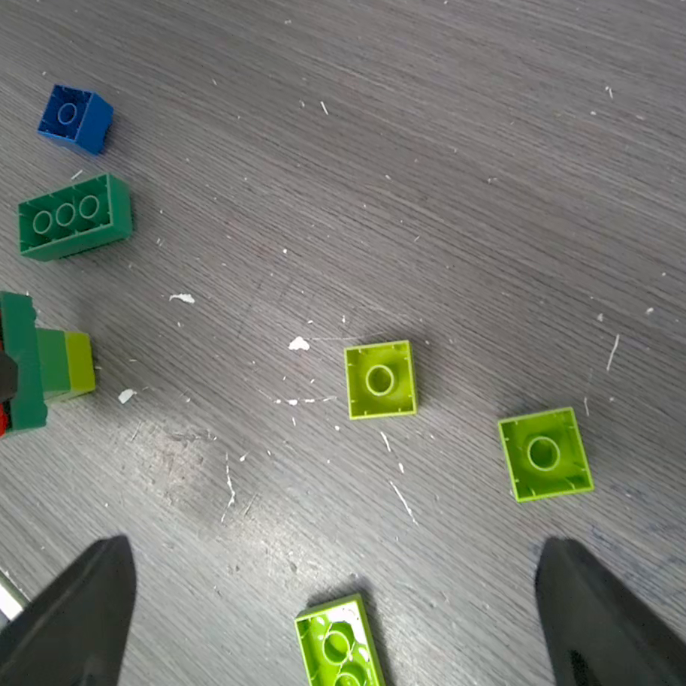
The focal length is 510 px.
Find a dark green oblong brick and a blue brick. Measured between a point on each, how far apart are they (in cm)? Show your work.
Dark green oblong brick: pixel (74, 216), depth ≈ 29.6 cm
Blue brick: pixel (74, 119), depth ≈ 31.0 cm
Offset across the image ≈ 5.8 cm
Depth offset = 31.0 - 29.6 = 1.4 cm
Distance = √(offset across the image² + depth offset²) = √(5.8² + 1.4²) = 6.0 cm
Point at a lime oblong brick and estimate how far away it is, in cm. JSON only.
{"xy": [346, 664], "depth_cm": 23.1}
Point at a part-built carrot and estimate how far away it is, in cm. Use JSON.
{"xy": [25, 360], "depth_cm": 24.4}
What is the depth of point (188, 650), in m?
0.256
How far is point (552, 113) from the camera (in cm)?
26.3
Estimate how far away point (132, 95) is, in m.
0.329
